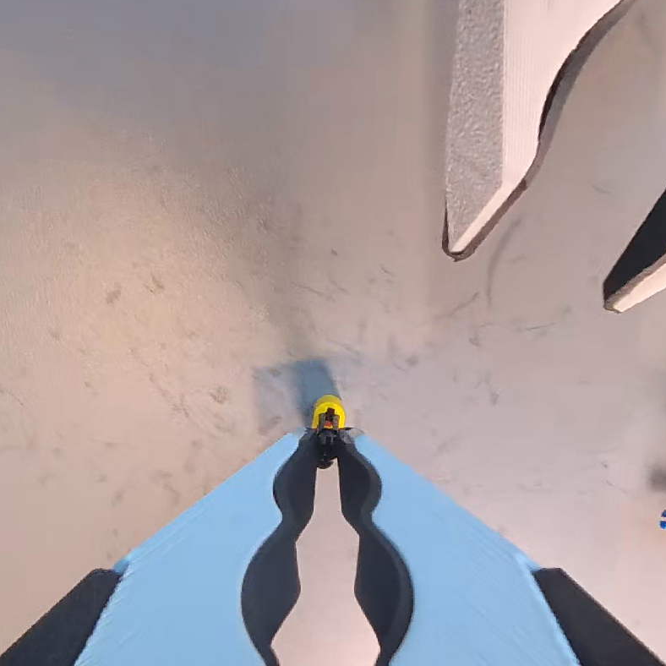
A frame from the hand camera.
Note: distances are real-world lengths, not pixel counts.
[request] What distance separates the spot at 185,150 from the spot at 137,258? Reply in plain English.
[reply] It's about 26 millimeters.
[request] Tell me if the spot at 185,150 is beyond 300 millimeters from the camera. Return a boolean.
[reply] false
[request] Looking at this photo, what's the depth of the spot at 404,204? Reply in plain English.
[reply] Looks like 167 millimeters.
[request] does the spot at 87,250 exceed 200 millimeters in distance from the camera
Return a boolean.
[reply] false
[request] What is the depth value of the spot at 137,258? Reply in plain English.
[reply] 167 millimeters, roughly.
